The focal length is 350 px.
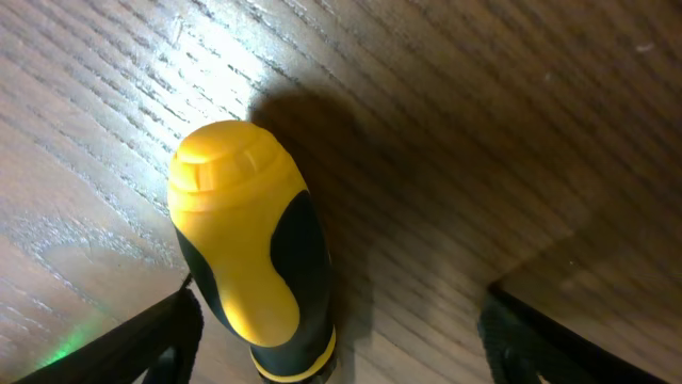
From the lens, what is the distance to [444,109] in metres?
0.072

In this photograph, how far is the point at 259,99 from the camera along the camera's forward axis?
0.079 metres

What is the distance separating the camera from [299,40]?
0.231 ft

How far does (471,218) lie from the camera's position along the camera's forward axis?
8.4cm

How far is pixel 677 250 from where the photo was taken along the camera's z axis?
0.078 meters

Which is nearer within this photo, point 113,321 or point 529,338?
point 529,338

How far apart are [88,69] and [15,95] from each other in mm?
27

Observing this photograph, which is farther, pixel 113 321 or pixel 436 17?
pixel 113 321

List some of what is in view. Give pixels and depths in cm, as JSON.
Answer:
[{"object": "yellow screwdriver", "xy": [240, 245], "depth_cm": 6.3}]

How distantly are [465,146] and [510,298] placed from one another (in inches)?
1.58

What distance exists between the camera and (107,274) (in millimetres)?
124

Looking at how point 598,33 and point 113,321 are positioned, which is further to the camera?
point 113,321

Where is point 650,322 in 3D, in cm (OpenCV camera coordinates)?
(8.1, 3.4, 8.9)

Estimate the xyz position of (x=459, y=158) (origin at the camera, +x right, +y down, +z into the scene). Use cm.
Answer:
(2.7, -0.7, 7.7)

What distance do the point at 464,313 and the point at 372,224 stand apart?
0.040 meters

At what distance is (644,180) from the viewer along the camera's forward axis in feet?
0.234

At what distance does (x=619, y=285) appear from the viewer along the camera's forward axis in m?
0.085

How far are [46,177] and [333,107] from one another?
93 mm
